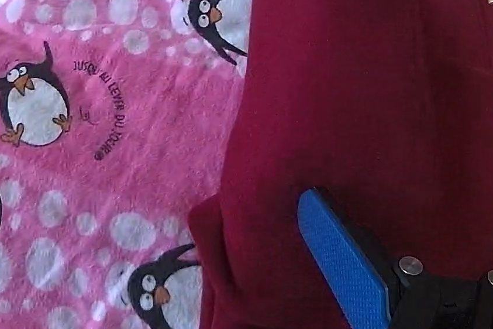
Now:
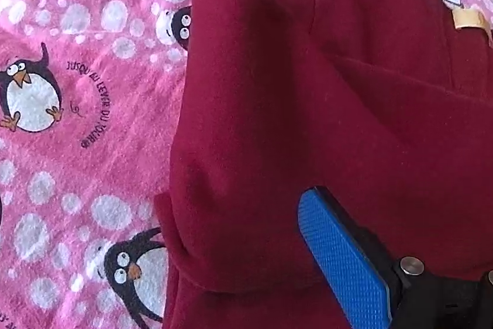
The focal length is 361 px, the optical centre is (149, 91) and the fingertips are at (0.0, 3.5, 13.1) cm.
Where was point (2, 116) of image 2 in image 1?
[3, 130]
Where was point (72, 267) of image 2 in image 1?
[92, 294]
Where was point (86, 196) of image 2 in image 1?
[103, 215]
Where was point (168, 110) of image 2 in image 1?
[190, 110]
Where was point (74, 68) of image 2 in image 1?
[82, 69]
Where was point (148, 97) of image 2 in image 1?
[167, 96]
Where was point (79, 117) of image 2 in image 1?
[90, 125]
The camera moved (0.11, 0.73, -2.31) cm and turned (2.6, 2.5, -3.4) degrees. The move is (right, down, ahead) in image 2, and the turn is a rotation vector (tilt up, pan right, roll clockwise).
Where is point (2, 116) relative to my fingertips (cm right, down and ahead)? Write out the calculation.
In image 1: (3, 130)
Lens distortion: small
With the camera's turn undone = (3, 130) rotated by (-2.6, -2.5, 3.4) degrees = (-19, 138)
Parallax in y = 138 - 116 = 22 px
Pixels from centre = 138 - 91 = 47 px
Depth = (focal length · move down - pixels from centre · move ahead) / parallax = (361 · 0.73 - 47 · (-2.31)) / 22 = (263.53 - (-108.57)) / 22 = 372.1 / 22 = 16.9 cm
Right of the camera ≈ -7.4 cm
Down from the camera ≈ 1.3 cm
From the fingertips = (right, down, depth) - fingertips = (-7.4, 1.3, 16.9) - (0.0, 3.5, 13.1) = (-7.4, -2.2, 3.8) cm
Between the fingers? no
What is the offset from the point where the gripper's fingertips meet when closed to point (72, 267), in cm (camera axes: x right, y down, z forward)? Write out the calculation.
In image 1: (92, 294)
Lens distortion: too large to triangulate
Depth by eye ≈ 15.0 cm
Right of the camera ≈ -3.6 cm
Down from the camera ≈ 8.1 cm
From the fingertips = (right, down, depth) - fingertips = (-3.6, 8.1, 15.0) - (0.0, 3.5, 13.1) = (-3.6, 4.6, 1.9) cm
Between the fingers? no
